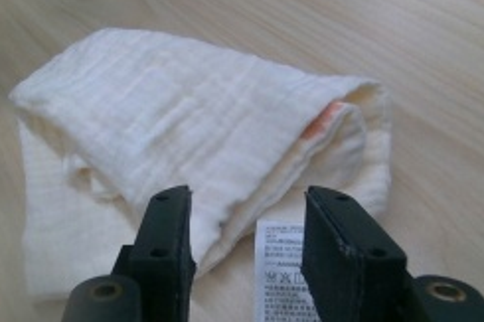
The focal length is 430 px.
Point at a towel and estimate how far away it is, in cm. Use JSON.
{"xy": [157, 111], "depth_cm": 16.9}
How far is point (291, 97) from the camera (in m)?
0.154
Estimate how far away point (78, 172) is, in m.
0.204
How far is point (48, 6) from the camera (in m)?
0.300
